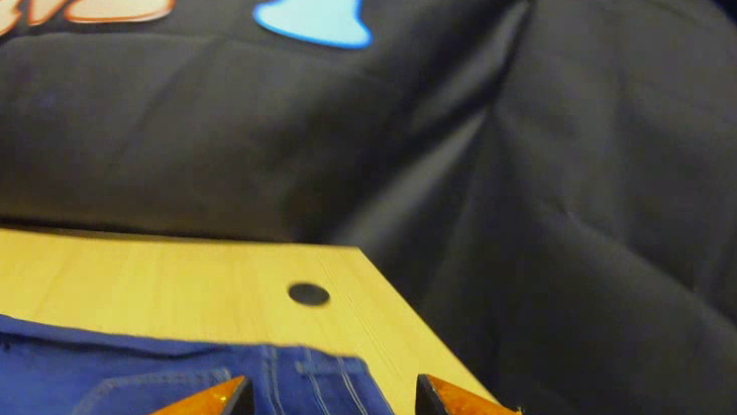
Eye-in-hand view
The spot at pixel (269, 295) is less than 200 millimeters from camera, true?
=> no
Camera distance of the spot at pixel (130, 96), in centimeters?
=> about 33 centimeters
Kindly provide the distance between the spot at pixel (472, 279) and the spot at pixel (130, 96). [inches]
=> about 30 inches
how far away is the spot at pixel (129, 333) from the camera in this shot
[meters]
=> about 0.20 meters
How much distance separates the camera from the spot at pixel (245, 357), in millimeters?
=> about 231 millimeters
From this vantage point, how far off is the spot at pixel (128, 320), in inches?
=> about 9 inches
